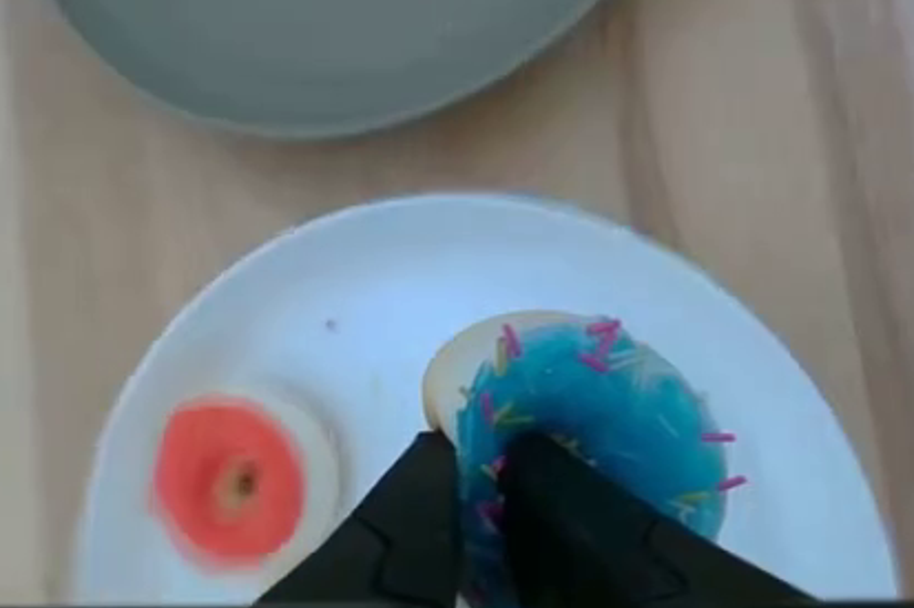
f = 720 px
1. If you cut out the small red donut at x=229, y=478 and the blue sprinkled donut at x=600, y=436 and pasted them in a row reversing their left-to-right order, which would be leftmost, the small red donut at x=229, y=478 or the blue sprinkled donut at x=600, y=436?
the blue sprinkled donut
2. Viewing this photo the right way up, on which side of the blue sprinkled donut at x=600, y=436 does the small red donut at x=229, y=478 appear: right or left?
left
3. Under the rule 'ignore the small red donut at x=229, y=478 unless it is the nearer of it and the blue sprinkled donut at x=600, y=436 to the lens', is the small red donut at x=229, y=478 ignored?
yes
